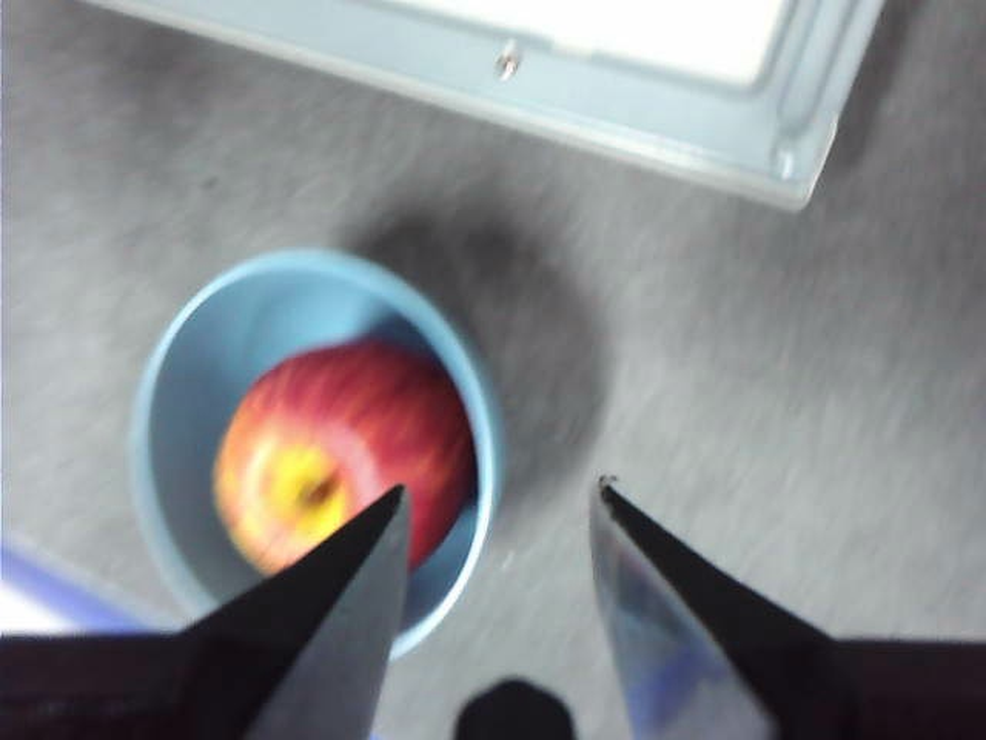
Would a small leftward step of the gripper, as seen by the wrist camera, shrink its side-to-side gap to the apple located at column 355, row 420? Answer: yes
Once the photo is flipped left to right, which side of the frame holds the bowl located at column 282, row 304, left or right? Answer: right
